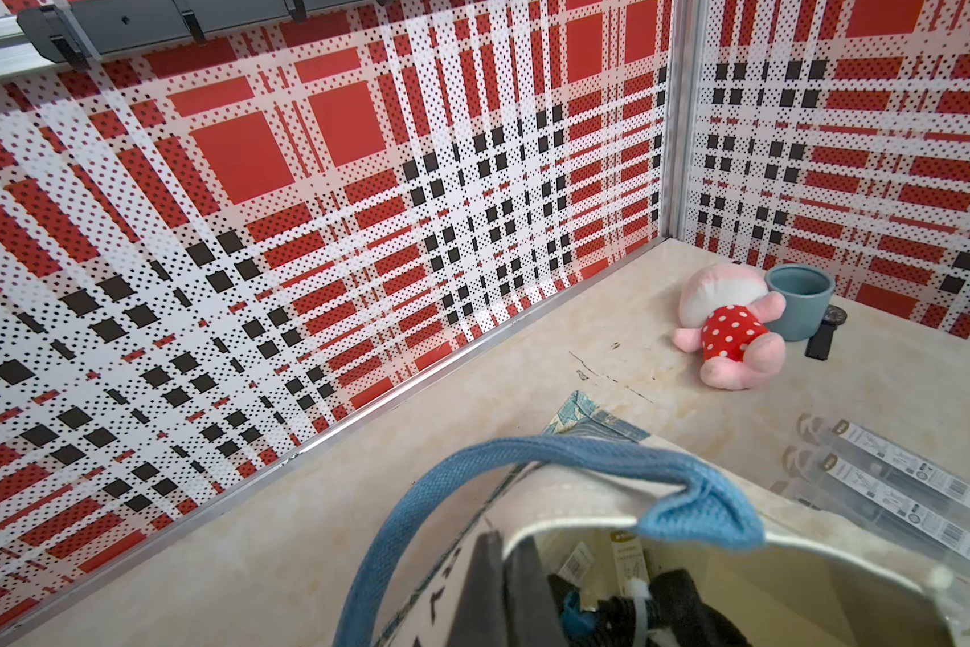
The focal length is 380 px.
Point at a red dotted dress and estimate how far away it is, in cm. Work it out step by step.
Position in the image: (729, 331)
Edges: (709, 318), (744, 350)
Apparent size = √((744 − 709)² + (350 − 318)²) = 47 px
Physical size ≈ 5.6 cm
Distance = focal length × physical size ÷ apparent size = 380 × 5.6 ÷ 47 = 45.3 cm
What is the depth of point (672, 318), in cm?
61.5
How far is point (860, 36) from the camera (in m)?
0.48
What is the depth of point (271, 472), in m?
0.55
